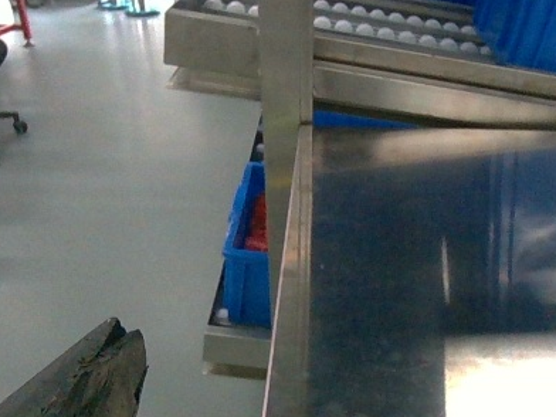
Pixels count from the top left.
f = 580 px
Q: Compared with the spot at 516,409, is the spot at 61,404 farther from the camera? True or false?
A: false
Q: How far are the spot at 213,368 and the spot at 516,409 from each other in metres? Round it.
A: roughly 0.81 m
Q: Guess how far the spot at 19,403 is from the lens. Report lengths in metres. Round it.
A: It's roughly 0.08 m from the lens.
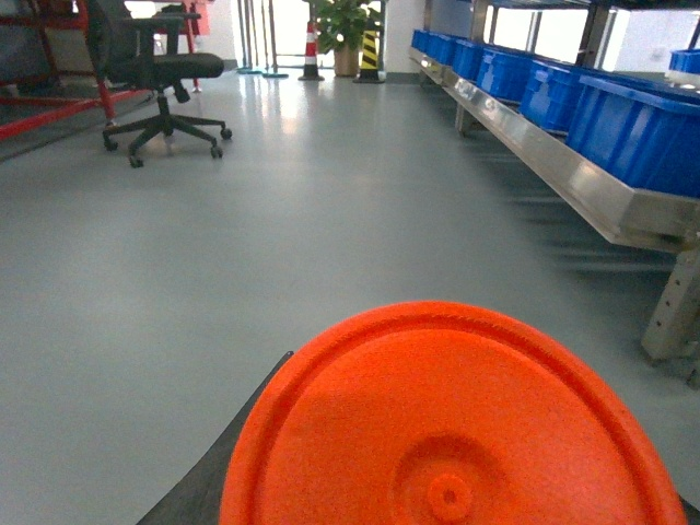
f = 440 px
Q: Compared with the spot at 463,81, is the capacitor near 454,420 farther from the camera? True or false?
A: false
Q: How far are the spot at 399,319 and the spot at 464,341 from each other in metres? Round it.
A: roughly 0.01 m
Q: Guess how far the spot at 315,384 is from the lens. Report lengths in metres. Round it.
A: It's roughly 0.08 m from the lens.
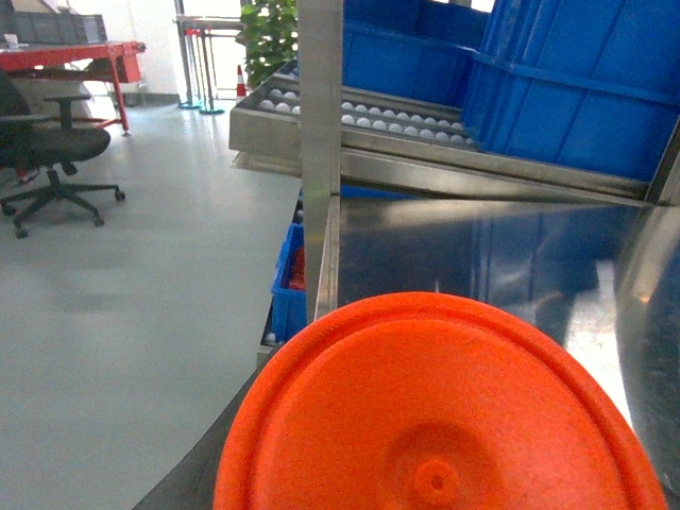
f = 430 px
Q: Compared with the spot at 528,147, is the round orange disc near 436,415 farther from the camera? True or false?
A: false
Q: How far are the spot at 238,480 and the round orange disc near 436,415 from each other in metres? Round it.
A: roughly 0.03 m
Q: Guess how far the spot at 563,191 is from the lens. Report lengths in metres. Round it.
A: It's roughly 0.77 m from the lens.
